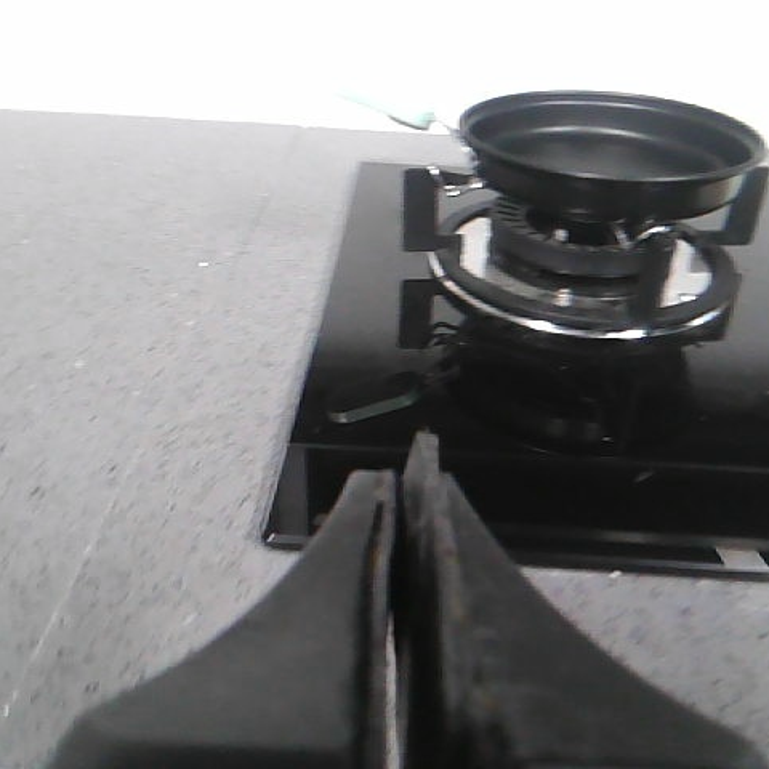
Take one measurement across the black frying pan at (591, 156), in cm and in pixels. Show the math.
Real size: about 13.8 cm
Opposite edges: (475, 151), (758, 163)
Size in pixels = sqrt((758 - 475)^2 + (163 - 151)^2) = 283 px
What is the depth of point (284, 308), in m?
0.43
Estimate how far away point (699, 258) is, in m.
0.48
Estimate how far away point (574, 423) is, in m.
0.35
